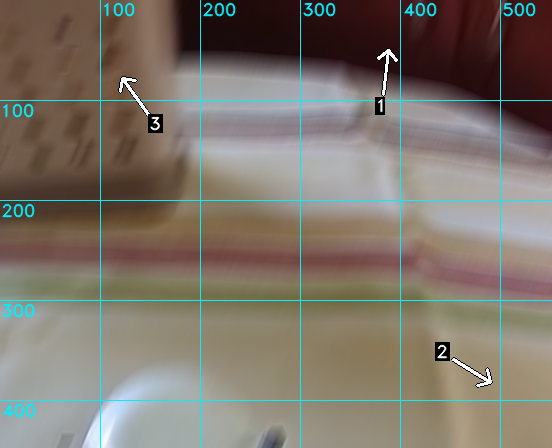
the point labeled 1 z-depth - 56.5 centimeters.
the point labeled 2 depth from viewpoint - 16.8 centimeters.
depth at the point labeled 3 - 19.1 centimeters.
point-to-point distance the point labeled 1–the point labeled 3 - 44.2 centimeters.
